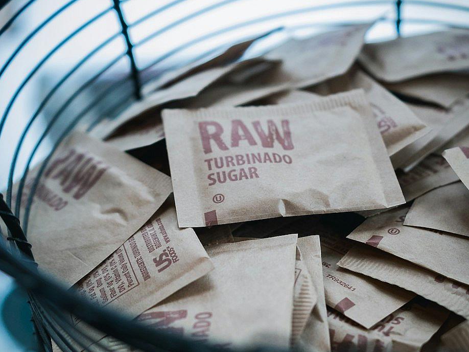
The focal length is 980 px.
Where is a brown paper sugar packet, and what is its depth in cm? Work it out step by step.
Pixel: (279, 161)
Endpoints: (171, 165), (386, 157)
Apparent span = sqrt((386 - 171)^2 + (165 - 157)^2) = 215 px
True span ≈ 8.3 cm
Depth = focal length * true span / apparent span = 980 * 8.3 / 215 = 37.8 cm
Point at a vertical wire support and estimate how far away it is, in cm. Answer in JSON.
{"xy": [119, 15], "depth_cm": 43.2}
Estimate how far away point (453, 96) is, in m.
0.427
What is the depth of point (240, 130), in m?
0.389
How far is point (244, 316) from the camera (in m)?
0.330
